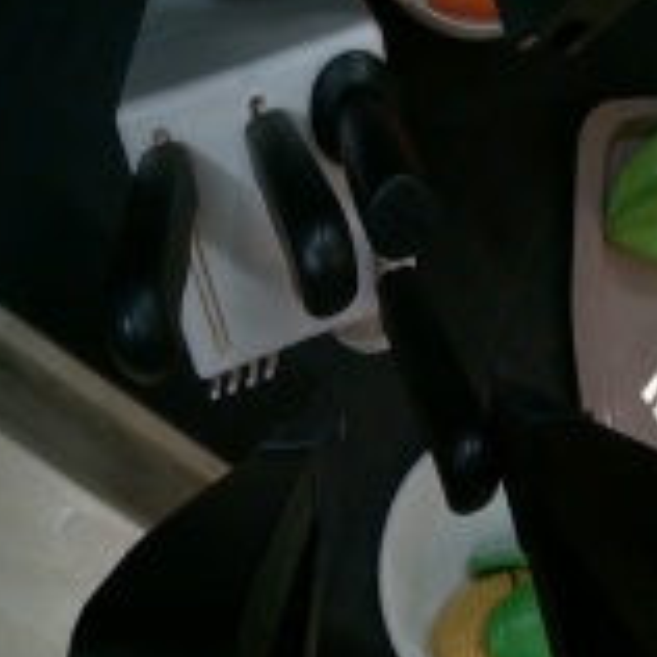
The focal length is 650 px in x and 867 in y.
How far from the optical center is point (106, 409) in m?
0.292

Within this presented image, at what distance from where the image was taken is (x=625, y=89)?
1.001ft

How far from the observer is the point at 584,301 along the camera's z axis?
30.1 centimetres

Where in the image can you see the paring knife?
(401, 243)

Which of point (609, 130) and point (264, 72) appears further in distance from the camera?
point (609, 130)

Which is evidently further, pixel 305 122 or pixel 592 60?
pixel 592 60

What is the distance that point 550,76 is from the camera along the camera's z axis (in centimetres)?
30.6

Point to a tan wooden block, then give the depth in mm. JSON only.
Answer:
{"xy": [14, 505], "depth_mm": 194}

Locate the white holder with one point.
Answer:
(251, 143)

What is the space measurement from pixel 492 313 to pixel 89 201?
0.192 metres

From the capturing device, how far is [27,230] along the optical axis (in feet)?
1.022

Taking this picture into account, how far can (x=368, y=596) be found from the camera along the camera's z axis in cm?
31.1

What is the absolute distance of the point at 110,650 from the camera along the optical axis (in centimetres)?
7.3

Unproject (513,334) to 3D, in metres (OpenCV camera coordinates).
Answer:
(0.090, 0.002, 0.308)

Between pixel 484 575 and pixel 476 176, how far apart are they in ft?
0.459

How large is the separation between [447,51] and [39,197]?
195mm

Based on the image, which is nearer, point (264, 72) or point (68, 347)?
point (264, 72)

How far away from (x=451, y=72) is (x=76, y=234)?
0.600 ft

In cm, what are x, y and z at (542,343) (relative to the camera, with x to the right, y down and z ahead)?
(10.4, 0.5, 30.8)

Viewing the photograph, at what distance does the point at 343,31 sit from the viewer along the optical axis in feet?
0.593
